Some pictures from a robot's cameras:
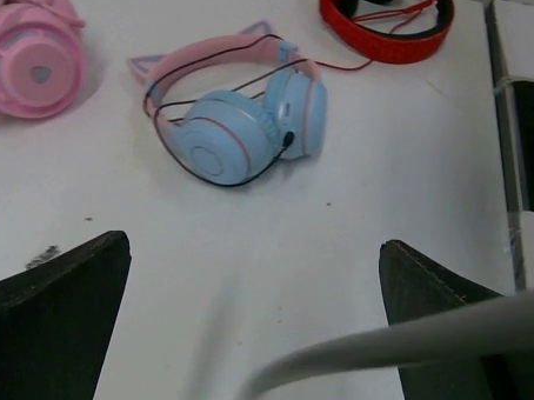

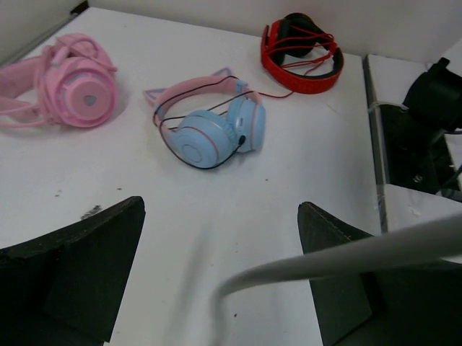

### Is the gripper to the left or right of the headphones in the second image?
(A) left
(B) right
(B) right

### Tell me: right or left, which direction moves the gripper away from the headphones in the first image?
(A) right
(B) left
(A) right

